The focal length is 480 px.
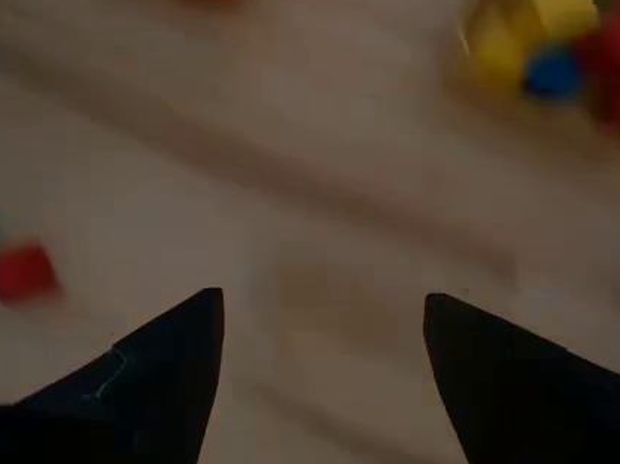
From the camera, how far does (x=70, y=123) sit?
1.073 feet

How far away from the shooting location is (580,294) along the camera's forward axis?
0.31m

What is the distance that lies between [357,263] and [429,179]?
72 millimetres

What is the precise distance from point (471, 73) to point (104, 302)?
27.6 cm

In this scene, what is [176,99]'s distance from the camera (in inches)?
12.87

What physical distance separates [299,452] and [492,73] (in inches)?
10.16

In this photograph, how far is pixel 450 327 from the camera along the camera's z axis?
0.307 feet

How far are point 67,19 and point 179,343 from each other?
348 millimetres

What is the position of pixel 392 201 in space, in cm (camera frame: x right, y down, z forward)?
(5.3, -2.0, 31.6)

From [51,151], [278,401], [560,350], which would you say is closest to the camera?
[560,350]

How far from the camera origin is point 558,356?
0.07 m

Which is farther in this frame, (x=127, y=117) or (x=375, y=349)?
(x=127, y=117)

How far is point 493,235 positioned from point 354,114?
11.9cm

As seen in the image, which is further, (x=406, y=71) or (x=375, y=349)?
(x=406, y=71)

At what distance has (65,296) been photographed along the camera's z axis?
1.029 ft

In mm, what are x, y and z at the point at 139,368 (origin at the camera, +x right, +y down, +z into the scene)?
(-24, 19, 68)

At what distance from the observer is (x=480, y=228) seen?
1.025 ft

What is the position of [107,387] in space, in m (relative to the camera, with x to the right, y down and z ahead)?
(-0.026, 0.020, 0.062)

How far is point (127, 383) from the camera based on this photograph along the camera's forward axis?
63mm

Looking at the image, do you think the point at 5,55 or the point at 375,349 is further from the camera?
the point at 5,55

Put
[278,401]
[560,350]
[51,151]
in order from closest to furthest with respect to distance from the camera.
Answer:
[560,350], [278,401], [51,151]

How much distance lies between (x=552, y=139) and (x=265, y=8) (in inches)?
8.31

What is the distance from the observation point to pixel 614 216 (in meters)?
0.31
